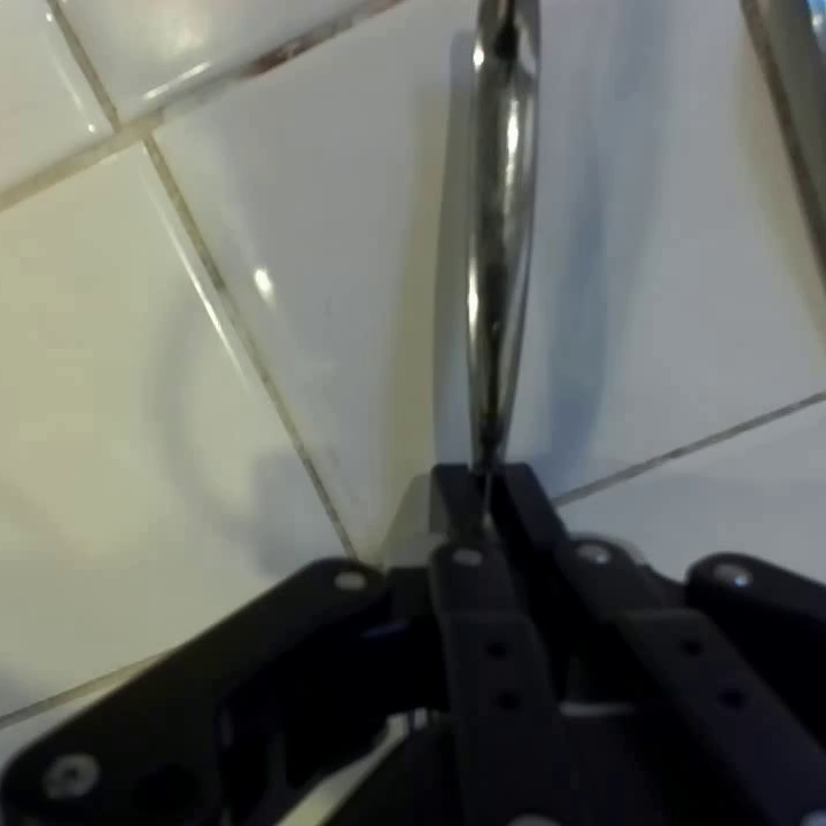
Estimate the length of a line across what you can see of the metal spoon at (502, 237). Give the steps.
Real size ≈ 1.1 cm
Edges: (469, 236), (530, 238)
Size in pixels = sqrt((530 - 469)^2 + (238 - 236)^2) = 61 px
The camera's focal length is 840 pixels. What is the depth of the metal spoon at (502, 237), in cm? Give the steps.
Depth = focal length * real size / size in pixels = 840 * 1.1 / 61 = 15.1 cm
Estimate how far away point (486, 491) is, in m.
0.164
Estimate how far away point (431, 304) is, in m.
0.173
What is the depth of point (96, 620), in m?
0.197
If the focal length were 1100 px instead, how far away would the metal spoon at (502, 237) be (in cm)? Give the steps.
Depth = focal length * real size / size in pixels = 1100 * 1.1 / 61 = 19.8 cm
